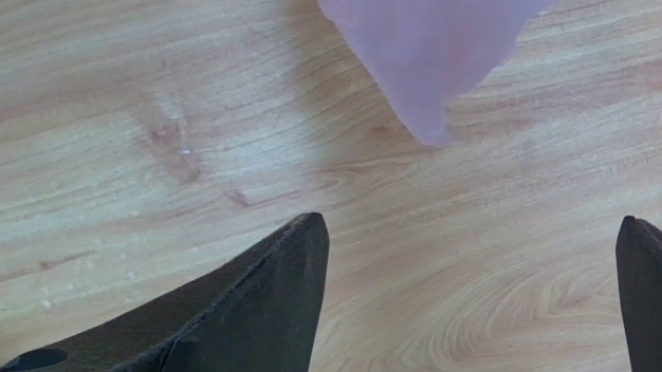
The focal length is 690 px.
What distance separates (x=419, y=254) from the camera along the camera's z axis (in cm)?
28.5

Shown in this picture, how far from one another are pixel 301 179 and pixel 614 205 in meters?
0.130

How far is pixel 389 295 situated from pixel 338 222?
0.040m

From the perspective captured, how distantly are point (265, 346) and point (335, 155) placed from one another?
0.164 metres

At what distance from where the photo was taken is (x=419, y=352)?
0.991ft

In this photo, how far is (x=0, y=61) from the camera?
25.9 cm

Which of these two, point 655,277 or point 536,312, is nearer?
point 655,277

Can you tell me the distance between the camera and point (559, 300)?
0.960ft

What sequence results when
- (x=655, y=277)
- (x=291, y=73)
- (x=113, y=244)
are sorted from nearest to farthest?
(x=655, y=277) < (x=291, y=73) < (x=113, y=244)

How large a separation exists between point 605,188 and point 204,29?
0.553 feet

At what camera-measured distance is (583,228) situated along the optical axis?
11.01 inches

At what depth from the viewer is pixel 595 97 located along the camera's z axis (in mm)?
258

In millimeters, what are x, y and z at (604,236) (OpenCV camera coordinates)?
(117, 22, 281)

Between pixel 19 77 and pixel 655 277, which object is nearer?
pixel 655 277

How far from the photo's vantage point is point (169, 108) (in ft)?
0.866

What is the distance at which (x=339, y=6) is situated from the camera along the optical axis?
0.784 ft

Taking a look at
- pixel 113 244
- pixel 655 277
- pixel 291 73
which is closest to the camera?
pixel 655 277

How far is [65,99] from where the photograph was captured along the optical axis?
10.37 inches

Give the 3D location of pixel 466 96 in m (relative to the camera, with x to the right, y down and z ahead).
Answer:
(0.052, -0.034, 0.259)

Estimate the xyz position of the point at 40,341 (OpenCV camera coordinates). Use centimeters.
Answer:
(-11.0, 6.0, 30.0)

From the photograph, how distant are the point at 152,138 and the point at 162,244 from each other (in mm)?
43

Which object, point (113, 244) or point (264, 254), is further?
point (113, 244)
